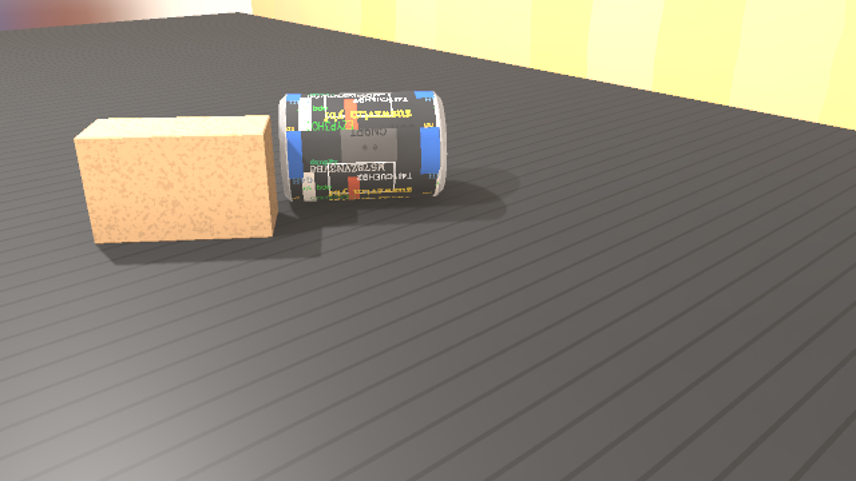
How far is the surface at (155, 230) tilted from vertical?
Approximately 0°

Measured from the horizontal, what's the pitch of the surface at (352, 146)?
Approximately 73°

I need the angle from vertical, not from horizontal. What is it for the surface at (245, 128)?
Approximately 88°

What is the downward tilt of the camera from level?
Approximately 24°

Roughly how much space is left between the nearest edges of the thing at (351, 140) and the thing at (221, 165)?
Approximately 5 millimetres

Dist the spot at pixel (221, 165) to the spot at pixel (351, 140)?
Approximately 85 millimetres

